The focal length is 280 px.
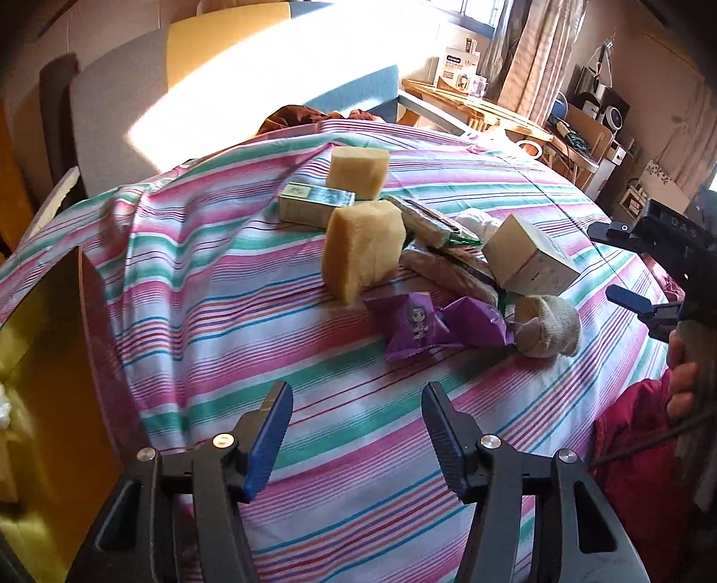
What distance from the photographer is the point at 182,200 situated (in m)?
0.295

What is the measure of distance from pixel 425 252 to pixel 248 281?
153mm

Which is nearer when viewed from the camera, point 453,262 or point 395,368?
point 395,368

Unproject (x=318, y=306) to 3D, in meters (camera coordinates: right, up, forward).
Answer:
(-0.031, -0.012, 0.214)

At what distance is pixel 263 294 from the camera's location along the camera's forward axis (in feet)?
0.696

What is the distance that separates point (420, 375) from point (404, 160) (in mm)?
337

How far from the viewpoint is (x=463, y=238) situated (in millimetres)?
238

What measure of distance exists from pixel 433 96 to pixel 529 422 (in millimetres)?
1140

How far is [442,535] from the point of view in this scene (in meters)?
0.114

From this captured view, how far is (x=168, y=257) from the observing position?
22.9cm

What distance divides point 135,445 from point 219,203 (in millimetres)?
261

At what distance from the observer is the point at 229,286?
0.687 feet

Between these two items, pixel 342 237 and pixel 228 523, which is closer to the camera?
pixel 228 523

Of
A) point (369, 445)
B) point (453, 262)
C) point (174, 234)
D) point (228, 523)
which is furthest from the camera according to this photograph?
point (174, 234)

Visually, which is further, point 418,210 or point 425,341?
point 418,210

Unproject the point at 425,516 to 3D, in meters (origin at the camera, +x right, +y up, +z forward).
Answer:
(0.041, -0.134, 0.123)

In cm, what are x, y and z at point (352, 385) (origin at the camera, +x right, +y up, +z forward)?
(-0.4, -6.2, 17.6)

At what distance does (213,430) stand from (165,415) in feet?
0.126

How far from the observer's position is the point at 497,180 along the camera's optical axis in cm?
42.3

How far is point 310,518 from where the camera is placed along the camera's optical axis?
0.117 meters

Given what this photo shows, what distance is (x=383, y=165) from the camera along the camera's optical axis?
286 mm

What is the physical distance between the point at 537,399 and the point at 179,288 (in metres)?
0.326

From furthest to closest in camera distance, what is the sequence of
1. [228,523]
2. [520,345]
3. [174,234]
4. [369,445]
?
[174,234], [520,345], [369,445], [228,523]
